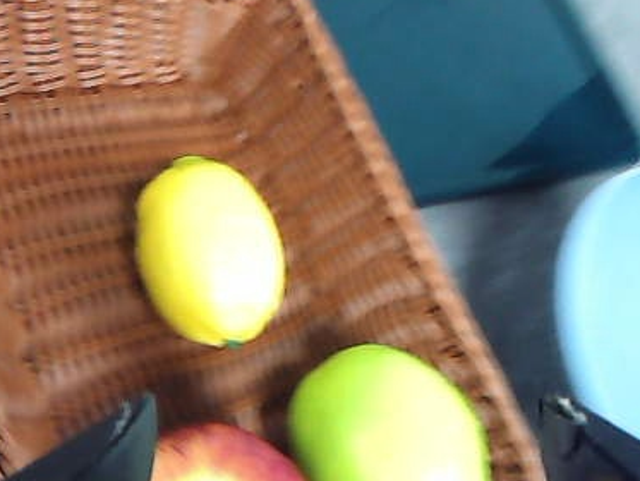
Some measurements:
[request] If things can only be pushed leftward in the camera's view, which of the green apple or the lemon should be pushed to widen the gap between them?
[reply] the lemon
[request] If the gripper moved right, as seen from its wrist camera, would that carry it toward the lemon?
[reply] no
[request] When handing tools across in bottom-to-top image order, which of the green apple or the lemon passes over first?
[reply] the green apple
